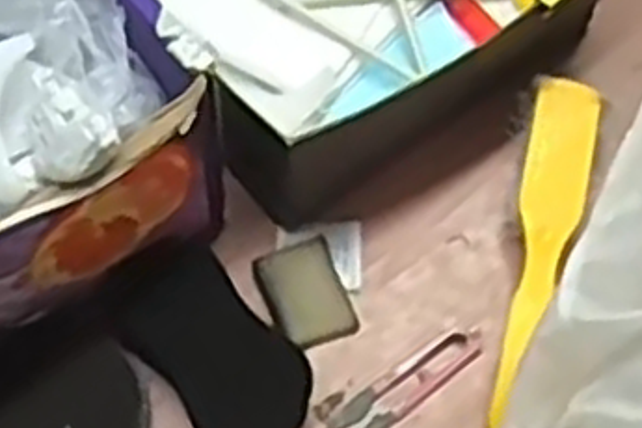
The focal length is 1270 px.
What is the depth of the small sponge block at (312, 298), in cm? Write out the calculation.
Opposite edges: (284, 246), (325, 343)
Actual span ≈ 6.0 cm
Span in the image = √((325 - 284)² + (343 - 246)²) = 105 px
Distance = focal length · actual span / span in the image = 1270 · 6.0 / 105 = 72.6 cm
